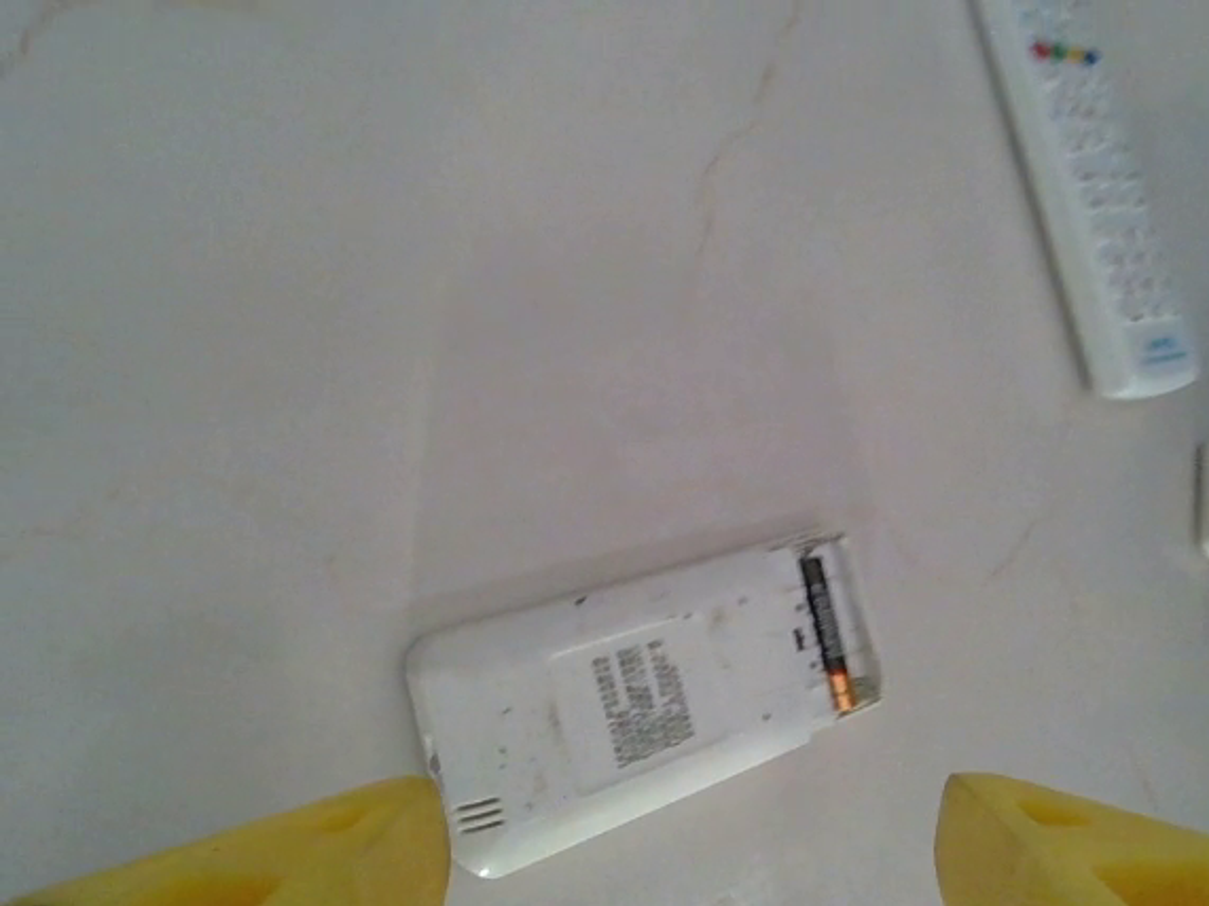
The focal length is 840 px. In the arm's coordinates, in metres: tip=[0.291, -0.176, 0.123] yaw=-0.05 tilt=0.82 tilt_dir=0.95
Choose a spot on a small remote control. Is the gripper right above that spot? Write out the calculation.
Small remote control: at (636, 710)
Going straight down, the gripper lands at: (470, 760)
Offset right in the image ≈ 0.038 m
Offset up in the image ≈ 0.009 m
Image right, in the arm's axes = (cos(yaw), sin(yaw)) = (cos(-0.05), sin(-0.05)) = (0.999, -0.050)
Image up, in the arm's axes = (-sin(yaw), cos(yaw)) = (0.050, 0.999)
Move = offset right × image right + offset up × image up = 0.038 × (0.999, -0.050) + 0.009 × (0.050, 0.999) = (0.038, 0.007) m
Goal = tip + move = (0.291, -0.176) + (0.038, 0.007) = (0.329, -0.169) m
Distance to move = √(0.038² + 0.007²) = 0.039 m
Lined up (within 0.02 m)? 0.039 ≥ 0.02, so no
